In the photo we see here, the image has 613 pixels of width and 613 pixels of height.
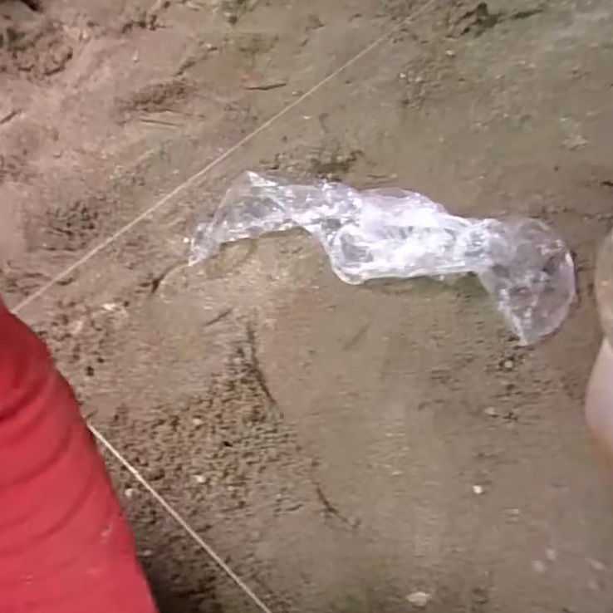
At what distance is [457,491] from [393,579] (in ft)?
0.29

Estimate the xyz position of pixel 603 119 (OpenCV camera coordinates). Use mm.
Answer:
(380, -239, 734)

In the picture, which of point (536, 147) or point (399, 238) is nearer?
point (399, 238)

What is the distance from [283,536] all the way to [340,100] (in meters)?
0.54

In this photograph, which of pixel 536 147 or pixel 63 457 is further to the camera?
pixel 536 147

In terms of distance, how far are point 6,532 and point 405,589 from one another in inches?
12.00

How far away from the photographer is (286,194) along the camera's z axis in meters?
0.64

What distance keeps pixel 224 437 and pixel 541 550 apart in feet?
0.88

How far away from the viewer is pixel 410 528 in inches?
18.22

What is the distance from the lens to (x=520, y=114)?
0.75 m

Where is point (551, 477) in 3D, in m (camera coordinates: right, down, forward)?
(0.205, 0.142, 0.479)

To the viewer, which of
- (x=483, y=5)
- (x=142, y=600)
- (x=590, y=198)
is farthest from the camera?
(x=483, y=5)

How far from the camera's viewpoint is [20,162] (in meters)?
0.70

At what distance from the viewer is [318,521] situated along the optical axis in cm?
45.7

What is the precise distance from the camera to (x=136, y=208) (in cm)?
65.8

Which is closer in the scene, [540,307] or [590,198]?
[540,307]

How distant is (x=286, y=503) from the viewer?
0.46 meters

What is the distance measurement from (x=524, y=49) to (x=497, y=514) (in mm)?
663

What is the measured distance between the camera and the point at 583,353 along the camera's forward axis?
542 millimetres

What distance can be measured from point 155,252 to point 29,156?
23.8cm

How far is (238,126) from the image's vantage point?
28.29 inches

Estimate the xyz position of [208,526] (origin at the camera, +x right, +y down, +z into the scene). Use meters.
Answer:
(-0.077, 0.173, 0.453)

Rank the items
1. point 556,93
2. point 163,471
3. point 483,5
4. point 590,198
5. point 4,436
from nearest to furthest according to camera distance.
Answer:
1. point 4,436
2. point 163,471
3. point 590,198
4. point 556,93
5. point 483,5
